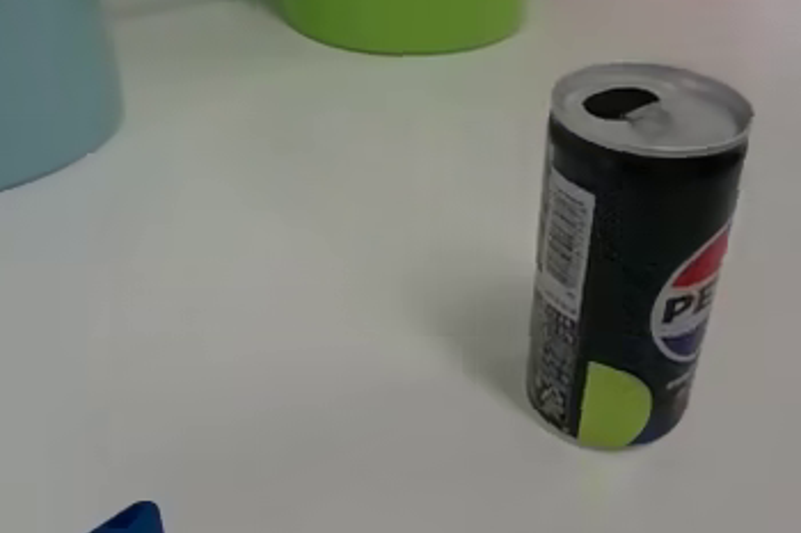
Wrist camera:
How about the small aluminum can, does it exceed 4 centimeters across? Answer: yes
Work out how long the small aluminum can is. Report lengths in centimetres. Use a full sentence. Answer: The object referred to as the small aluminum can is roughly 11.3 centimeters long.
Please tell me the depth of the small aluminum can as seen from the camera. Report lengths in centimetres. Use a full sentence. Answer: The small aluminum can sits 22.9 centimeters from the camera.
